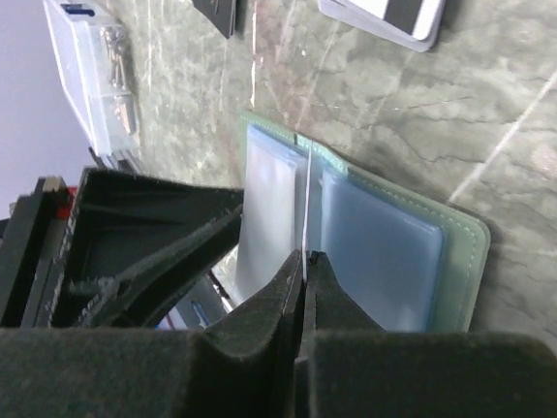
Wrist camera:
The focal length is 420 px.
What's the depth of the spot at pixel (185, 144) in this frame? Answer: It's 0.341 m away.
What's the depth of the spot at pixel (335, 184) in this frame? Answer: It's 0.159 m away.
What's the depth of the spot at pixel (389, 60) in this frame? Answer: It's 0.133 m away.
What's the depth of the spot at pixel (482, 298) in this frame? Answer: It's 0.123 m away.
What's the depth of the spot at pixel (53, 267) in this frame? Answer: It's 0.191 m away.
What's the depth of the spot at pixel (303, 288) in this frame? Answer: It's 0.105 m away.
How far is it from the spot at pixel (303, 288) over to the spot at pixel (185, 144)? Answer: Best guess: 0.258 m.
